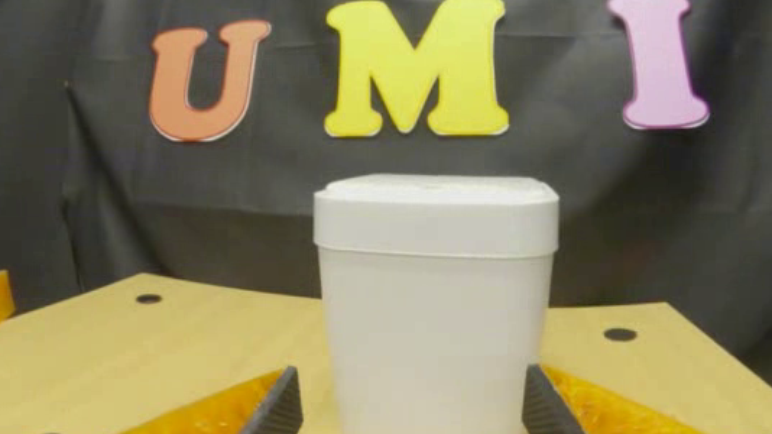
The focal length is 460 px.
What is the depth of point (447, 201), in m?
0.35
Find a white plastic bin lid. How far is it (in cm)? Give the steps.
Location: (411, 214)
Endpoints: (314, 213), (556, 218)
Size in pixels = √((556 − 314)² + (218 − 213)²) = 242 px
True size ≈ 19.4 cm
Depth = focal length × true size / size in pixels = 460 × 19.4 / 242 = 36.9 cm
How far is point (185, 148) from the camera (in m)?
0.94
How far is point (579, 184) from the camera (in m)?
0.80
